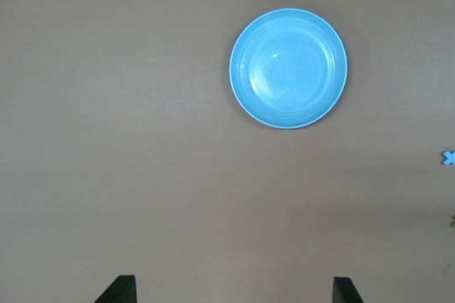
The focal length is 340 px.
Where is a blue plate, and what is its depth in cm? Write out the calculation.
Location: (288, 62)
Edges: (288, 9), (288, 127)
Apparent span = 127 - 9 = 118 px
Physical span ≈ 19.8 cm
Distance = focal length * physical span / apparent span = 340 * 19.8 / 118 = 57.1 cm
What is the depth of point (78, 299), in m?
0.680
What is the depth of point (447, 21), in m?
0.562
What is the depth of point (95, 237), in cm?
65.9
